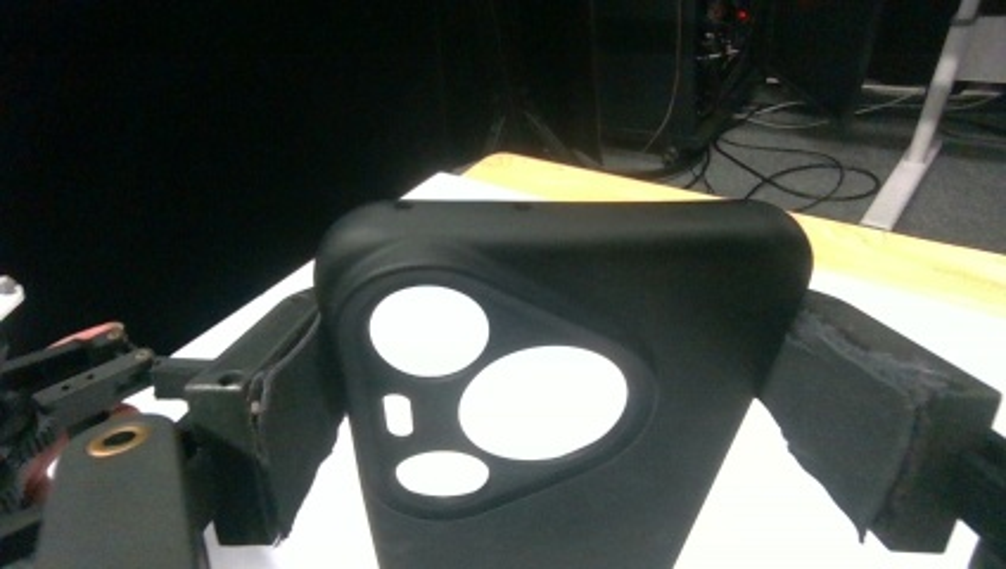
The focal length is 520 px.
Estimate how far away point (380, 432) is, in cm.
8.8
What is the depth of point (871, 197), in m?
1.389
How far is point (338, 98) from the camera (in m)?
1.139
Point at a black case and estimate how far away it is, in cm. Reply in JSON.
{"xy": [660, 285], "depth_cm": 7.7}
